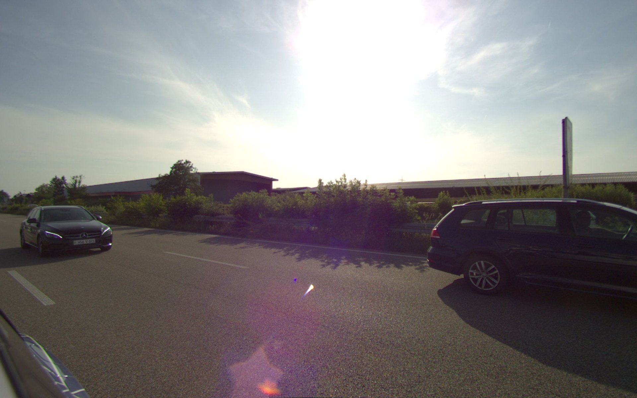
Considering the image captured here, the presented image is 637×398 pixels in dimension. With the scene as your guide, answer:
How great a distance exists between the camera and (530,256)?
468 centimetres

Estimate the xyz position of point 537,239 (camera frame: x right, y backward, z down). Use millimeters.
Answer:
(3207, -4740, 576)

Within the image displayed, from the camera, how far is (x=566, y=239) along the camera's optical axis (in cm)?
453

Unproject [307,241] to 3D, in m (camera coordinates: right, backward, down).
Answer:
(-0.21, -11.98, 1.54)

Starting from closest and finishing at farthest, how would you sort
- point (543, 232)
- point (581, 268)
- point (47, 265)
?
point (581, 268) → point (543, 232) → point (47, 265)

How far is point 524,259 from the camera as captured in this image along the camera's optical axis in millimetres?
4741

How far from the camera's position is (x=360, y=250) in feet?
32.3

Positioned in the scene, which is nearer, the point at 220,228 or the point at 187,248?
the point at 187,248

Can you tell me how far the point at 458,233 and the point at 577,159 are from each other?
17.6ft

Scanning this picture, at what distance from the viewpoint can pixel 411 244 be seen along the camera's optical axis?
19.1 ft

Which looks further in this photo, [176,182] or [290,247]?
[176,182]

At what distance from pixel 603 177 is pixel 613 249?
63547 mm

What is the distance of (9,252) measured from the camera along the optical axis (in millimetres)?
10686

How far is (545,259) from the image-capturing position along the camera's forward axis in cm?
462

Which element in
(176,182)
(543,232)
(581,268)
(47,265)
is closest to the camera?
(581,268)

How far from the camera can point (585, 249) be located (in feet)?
14.2

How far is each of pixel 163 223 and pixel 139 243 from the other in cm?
794

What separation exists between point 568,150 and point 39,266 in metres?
13.3

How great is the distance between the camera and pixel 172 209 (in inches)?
744

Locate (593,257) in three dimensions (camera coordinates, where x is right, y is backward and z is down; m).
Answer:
(3.58, -4.24, 0.74)

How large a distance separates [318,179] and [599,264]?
9.68 metres

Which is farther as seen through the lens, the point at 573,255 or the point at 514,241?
the point at 514,241

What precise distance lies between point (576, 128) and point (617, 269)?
5654 mm
